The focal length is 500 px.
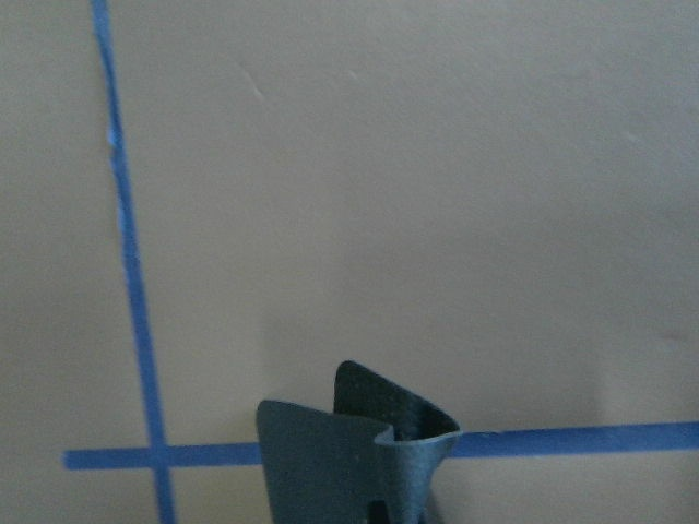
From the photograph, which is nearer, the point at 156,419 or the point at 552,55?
the point at 552,55

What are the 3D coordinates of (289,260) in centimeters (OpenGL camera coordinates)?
(-2.9, 0.0, -24.0)

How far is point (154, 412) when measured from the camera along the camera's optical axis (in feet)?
0.861

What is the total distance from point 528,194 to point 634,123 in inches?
1.83

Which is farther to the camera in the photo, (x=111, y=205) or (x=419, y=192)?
(x=111, y=205)

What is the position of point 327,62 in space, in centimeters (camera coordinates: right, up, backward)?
(-1.1, 9.1, -23.3)

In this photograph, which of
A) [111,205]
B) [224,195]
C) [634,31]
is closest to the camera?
[634,31]

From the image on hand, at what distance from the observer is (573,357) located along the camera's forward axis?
20.2 centimetres

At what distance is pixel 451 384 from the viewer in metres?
0.217

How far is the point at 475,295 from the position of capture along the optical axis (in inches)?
8.41

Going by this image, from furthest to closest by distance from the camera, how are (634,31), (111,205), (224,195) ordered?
(111,205), (224,195), (634,31)

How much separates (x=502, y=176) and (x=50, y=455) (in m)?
0.282

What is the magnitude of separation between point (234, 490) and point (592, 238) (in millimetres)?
202

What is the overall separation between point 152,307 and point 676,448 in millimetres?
243

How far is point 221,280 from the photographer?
25.1cm

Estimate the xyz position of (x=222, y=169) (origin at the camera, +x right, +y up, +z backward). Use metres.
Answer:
(-0.064, 0.045, -0.250)

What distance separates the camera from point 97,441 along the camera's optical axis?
272 mm

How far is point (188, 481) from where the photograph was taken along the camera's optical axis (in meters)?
0.258

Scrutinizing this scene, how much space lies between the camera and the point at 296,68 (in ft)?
0.780

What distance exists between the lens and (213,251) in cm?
25.2

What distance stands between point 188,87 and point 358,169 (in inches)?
3.96

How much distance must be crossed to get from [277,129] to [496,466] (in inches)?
7.08
